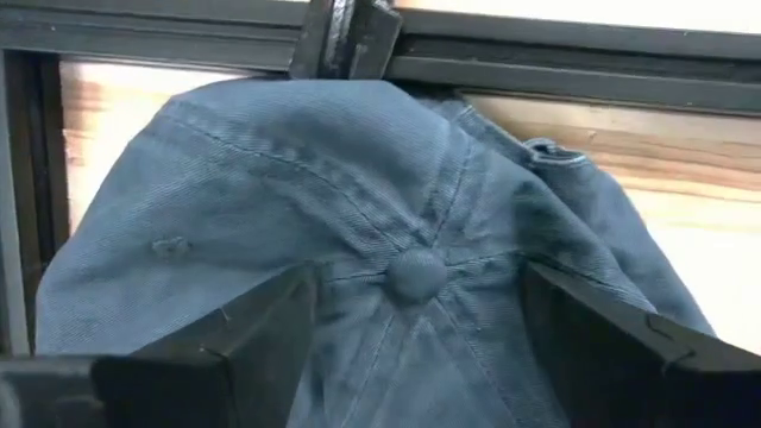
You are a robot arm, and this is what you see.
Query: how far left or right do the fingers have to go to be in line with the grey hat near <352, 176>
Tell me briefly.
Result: Taken left-right from the claw, the grey hat near <352, 176> is located 18 millimeters left.
